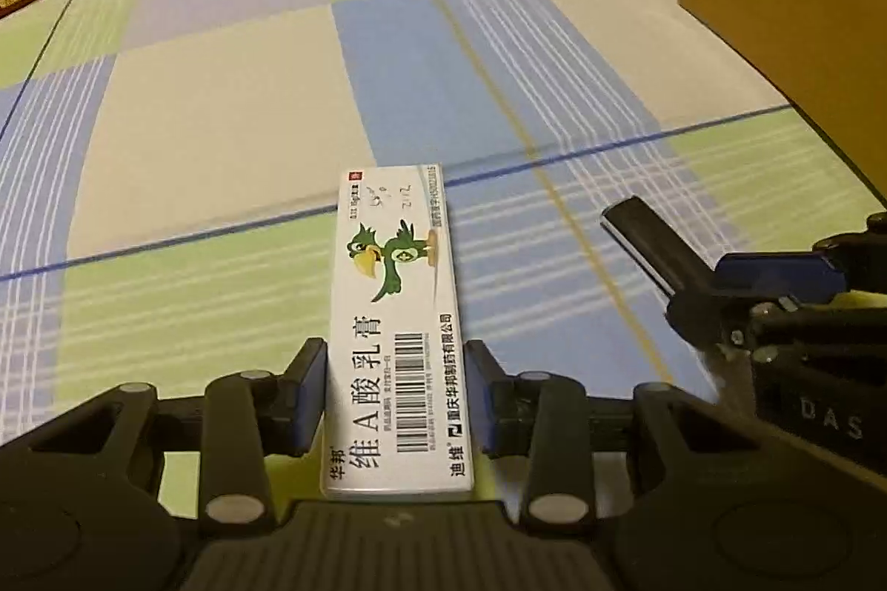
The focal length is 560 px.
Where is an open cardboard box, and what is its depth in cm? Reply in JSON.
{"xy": [850, 37], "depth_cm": 21.2}
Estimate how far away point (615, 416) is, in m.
0.092
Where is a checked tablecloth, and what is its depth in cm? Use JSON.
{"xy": [205, 118], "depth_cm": 27.2}
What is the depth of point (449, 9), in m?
0.337
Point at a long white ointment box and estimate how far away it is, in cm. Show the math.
Pixel: (398, 326)
Edge pixels: (330, 332), (459, 331)
Size in the image = sqrt((459 - 330)**2 + (332 - 331)**2) = 129 px
Actual size ~ 4.0 cm
Distance = focal length * actual size / size in the image = 560 * 4.0 / 129 = 17.4 cm
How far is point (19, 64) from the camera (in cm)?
32.7
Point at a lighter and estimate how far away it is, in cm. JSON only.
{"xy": [650, 241], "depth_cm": 20.7}
